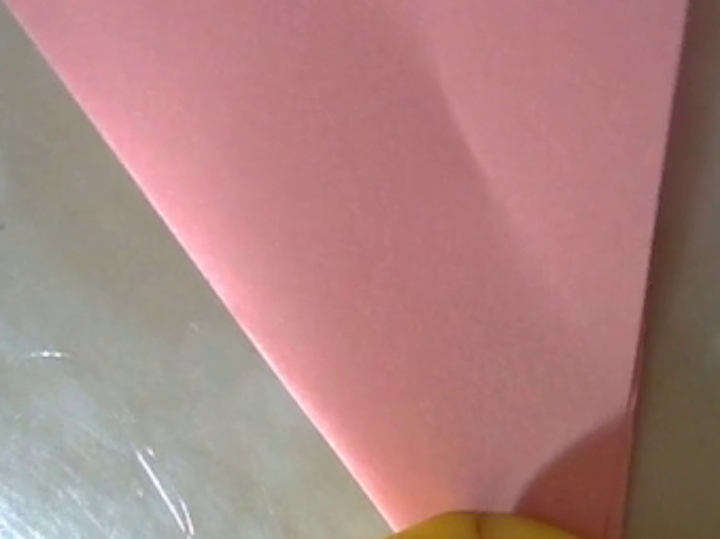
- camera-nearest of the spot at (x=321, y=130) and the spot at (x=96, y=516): The spot at (x=321, y=130)
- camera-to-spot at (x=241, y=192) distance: 0.099m
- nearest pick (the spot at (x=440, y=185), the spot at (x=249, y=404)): The spot at (x=440, y=185)
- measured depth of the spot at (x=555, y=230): 0.078m
